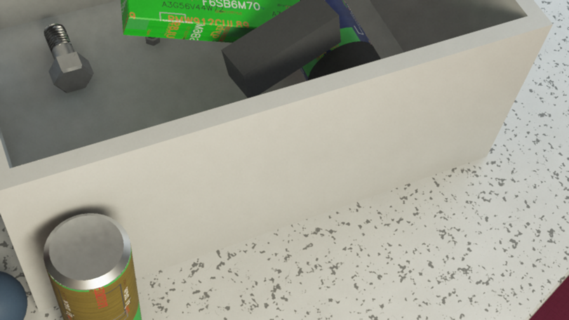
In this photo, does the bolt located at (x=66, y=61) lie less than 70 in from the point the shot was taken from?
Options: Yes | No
Yes
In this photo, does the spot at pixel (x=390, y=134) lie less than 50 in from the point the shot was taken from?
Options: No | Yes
Yes
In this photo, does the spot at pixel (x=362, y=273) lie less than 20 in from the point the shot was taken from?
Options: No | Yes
No
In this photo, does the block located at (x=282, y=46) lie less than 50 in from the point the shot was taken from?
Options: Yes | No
Yes
